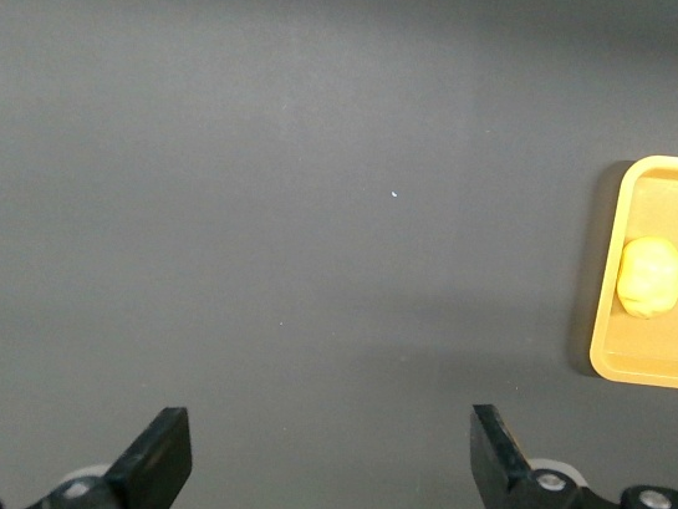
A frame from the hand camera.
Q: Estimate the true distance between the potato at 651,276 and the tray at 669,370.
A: ~13.2 cm
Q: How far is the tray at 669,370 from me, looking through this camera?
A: Looks like 54.9 cm.
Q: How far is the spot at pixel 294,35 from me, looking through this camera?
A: About 55.3 cm.
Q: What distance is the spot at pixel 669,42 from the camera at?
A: It's 50.8 cm away.
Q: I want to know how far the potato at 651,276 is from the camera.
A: I'd estimate 50.6 cm.
